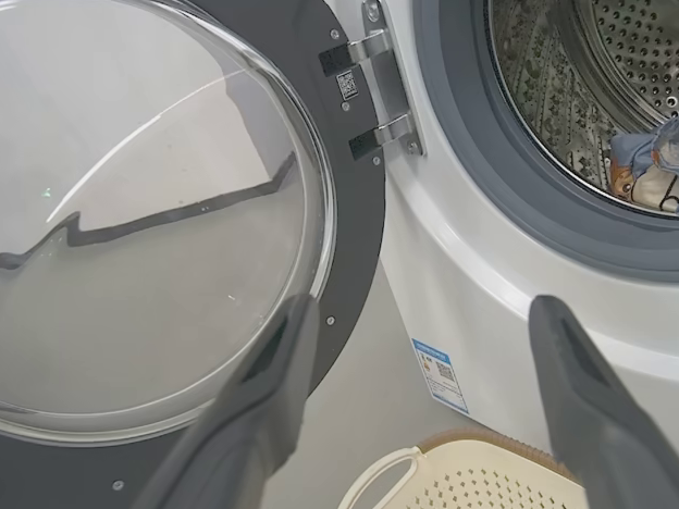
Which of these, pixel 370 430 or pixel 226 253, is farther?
pixel 370 430

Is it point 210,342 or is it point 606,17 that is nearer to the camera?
point 210,342

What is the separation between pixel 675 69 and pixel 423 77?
0.315 metres

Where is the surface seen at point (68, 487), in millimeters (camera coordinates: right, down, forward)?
(-178, 155, 379)

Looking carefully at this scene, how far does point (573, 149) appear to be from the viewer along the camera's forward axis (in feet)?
1.517

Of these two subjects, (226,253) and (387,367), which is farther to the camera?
(387,367)

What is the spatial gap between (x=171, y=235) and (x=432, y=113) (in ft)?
0.730

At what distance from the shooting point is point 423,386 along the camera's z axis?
75.1 cm

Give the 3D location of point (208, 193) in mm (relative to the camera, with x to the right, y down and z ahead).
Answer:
(-92, -44, 395)

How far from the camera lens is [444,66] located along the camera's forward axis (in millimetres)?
391

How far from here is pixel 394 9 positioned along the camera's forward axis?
395mm

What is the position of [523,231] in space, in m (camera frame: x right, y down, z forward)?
(0.152, -0.018, 0.418)

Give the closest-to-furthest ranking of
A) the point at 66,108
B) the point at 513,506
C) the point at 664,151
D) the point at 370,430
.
the point at 66,108, the point at 664,151, the point at 513,506, the point at 370,430

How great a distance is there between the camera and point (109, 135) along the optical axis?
0.350 m

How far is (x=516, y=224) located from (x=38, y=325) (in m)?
0.346

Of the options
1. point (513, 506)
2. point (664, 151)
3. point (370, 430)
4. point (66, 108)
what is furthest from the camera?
point (370, 430)

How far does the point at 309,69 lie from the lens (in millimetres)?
395

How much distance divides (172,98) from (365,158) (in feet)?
0.522

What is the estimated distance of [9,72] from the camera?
1.016 feet

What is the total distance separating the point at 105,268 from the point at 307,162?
160 millimetres

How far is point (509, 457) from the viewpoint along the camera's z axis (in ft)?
1.507

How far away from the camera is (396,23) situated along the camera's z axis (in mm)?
402

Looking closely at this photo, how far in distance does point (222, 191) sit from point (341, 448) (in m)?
0.442
